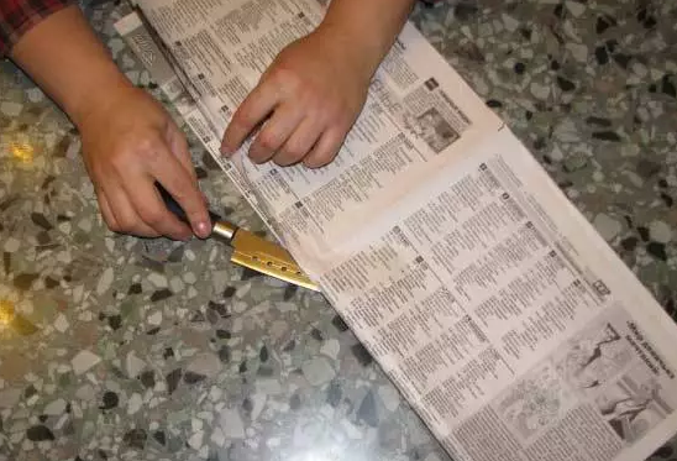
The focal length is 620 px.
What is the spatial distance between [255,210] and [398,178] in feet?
0.47

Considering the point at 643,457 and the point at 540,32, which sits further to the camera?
the point at 540,32

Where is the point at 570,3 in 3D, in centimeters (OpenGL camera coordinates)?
(24, 24, -66)

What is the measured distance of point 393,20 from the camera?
1.99 feet

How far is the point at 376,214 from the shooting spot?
1.96 ft

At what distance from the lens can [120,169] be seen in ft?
1.82

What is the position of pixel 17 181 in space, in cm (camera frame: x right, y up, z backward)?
(-31, 5, -60)

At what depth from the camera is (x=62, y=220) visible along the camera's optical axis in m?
0.59

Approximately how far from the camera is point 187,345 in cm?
57

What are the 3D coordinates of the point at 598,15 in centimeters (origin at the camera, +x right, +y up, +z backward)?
(27, 22, -66)

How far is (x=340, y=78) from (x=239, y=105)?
11cm

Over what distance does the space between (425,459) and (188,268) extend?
279mm

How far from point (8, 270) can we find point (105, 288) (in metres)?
0.09

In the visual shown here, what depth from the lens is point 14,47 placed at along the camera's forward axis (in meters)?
0.58

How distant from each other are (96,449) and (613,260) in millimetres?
505

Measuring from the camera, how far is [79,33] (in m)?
0.59

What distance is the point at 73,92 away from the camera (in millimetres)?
581

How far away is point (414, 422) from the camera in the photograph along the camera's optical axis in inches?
22.0

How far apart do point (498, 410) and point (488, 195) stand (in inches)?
8.0
